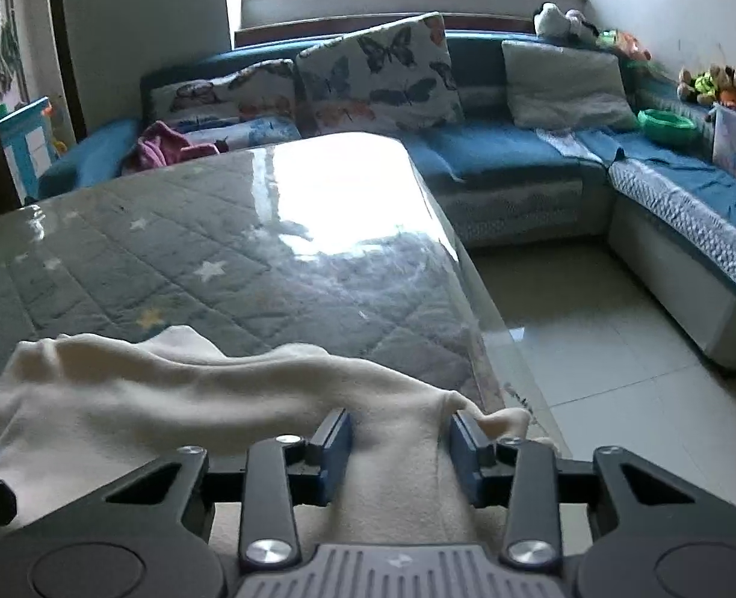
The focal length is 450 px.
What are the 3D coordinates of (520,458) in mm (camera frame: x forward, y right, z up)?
(84, 31, -33)

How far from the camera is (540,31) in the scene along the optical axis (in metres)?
1.760

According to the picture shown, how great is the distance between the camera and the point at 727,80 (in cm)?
122.5

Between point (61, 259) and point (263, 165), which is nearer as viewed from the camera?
point (61, 259)

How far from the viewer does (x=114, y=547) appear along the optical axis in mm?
53

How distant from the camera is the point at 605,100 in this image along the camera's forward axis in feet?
5.339

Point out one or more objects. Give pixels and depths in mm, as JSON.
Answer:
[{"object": "tiled floor", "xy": [611, 354], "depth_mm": 1094}, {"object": "blue corner sofa", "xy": [520, 156], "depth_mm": 1350}, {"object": "cream garment", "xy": [189, 396], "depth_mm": 177}]

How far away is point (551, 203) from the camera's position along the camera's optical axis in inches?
53.14

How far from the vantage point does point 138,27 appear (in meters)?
1.528

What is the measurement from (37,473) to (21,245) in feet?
1.237

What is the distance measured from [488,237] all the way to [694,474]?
3.120 feet

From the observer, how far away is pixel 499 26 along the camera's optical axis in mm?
2024

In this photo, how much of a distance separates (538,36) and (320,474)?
2256mm

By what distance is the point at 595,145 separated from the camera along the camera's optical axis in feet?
4.670

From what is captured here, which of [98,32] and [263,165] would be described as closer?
[263,165]

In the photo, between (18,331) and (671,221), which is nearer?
(18,331)

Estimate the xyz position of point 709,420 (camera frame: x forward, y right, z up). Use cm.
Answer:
(86.9, 86.9, -30.6)

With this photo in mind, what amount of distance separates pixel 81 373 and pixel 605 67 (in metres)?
2.176
